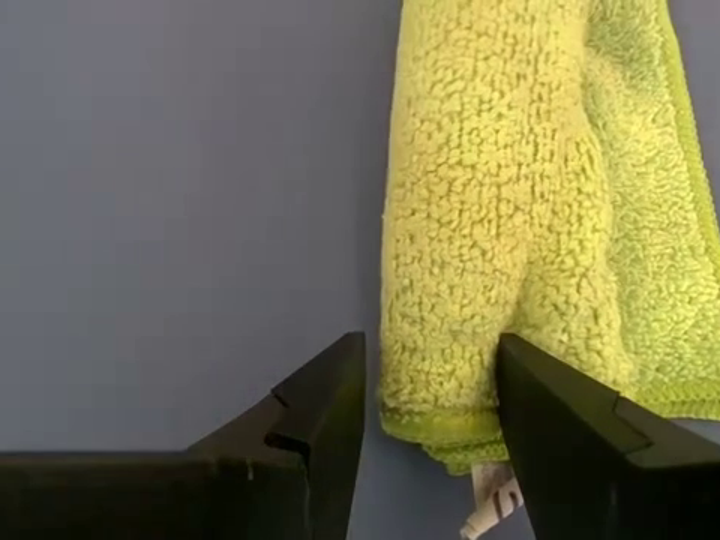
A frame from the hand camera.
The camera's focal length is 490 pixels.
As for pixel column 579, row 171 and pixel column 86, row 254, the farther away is pixel column 86, row 254.
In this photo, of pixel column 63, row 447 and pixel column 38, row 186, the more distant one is pixel column 38, row 186.
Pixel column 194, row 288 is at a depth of 135 mm.
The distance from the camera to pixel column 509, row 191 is 109 mm.
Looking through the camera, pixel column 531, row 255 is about 111 mm away.
